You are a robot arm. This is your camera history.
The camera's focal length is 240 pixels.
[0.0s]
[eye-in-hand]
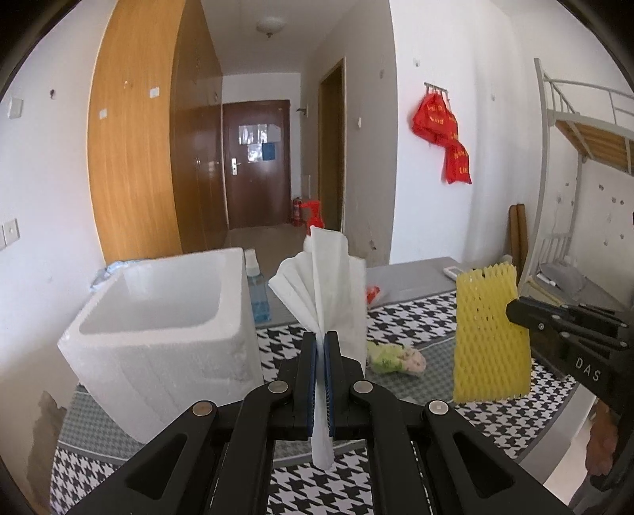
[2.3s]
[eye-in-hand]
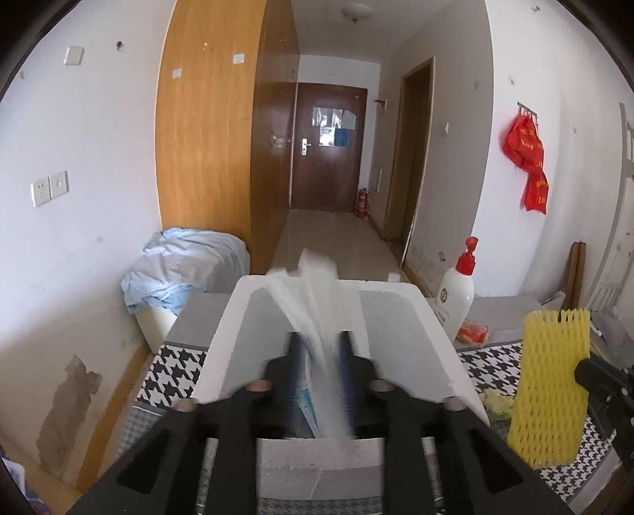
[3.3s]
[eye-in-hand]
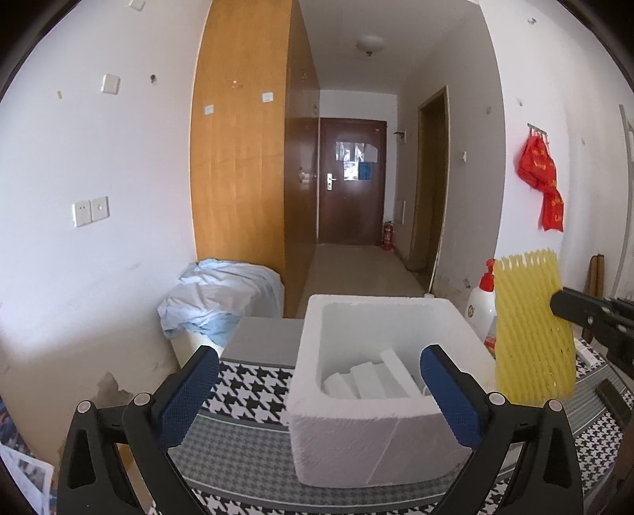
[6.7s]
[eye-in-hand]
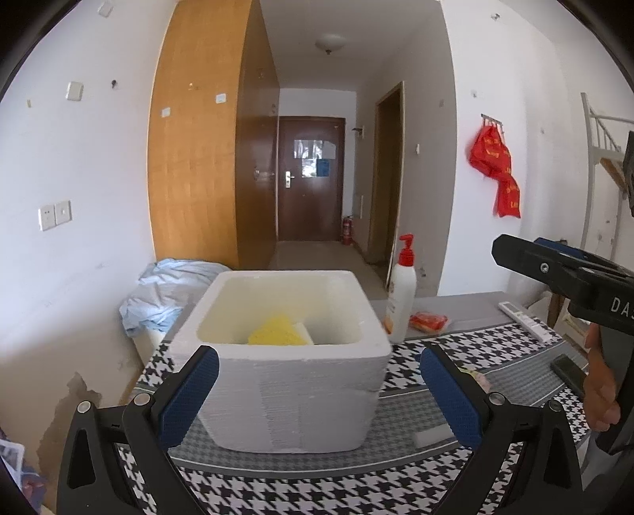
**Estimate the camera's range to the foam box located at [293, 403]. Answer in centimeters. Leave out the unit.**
18.5

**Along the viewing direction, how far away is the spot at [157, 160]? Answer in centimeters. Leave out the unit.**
111.5

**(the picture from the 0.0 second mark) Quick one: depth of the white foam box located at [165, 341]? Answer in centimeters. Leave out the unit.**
13.5

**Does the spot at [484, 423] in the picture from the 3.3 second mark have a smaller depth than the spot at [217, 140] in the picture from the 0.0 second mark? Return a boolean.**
true

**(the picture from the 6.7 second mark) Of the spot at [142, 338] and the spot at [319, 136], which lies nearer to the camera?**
spot at [142, 338]

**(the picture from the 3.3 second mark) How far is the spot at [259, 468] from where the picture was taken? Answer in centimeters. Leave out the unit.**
21.8

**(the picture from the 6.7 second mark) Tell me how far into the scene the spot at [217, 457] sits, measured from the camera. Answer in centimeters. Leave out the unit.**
21.1

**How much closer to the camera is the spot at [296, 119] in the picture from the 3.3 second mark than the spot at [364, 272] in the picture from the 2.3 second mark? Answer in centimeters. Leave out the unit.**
71.2

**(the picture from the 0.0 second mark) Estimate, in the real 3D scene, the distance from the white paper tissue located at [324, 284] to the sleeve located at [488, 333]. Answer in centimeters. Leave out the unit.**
14.2

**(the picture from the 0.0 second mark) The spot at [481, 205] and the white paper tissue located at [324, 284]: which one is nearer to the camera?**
white paper tissue located at [324, 284]

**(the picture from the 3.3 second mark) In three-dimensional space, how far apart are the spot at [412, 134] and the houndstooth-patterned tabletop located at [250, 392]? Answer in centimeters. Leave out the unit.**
323.2

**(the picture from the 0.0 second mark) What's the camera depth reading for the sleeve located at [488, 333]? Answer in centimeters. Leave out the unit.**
15.8

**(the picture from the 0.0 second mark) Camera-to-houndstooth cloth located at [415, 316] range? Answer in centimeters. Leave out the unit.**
42.5

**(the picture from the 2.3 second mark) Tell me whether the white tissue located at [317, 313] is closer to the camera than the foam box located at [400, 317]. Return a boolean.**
true

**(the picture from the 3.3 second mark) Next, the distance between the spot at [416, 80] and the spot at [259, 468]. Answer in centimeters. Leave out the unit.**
349.1

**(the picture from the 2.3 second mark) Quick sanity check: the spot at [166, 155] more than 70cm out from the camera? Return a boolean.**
true

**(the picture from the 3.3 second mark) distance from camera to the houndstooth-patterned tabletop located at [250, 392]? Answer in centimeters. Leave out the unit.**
33.8

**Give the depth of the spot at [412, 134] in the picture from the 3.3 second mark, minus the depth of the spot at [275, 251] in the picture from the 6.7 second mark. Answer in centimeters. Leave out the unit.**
-84.1

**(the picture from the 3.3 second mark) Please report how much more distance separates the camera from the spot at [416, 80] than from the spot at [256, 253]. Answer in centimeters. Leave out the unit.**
68.7

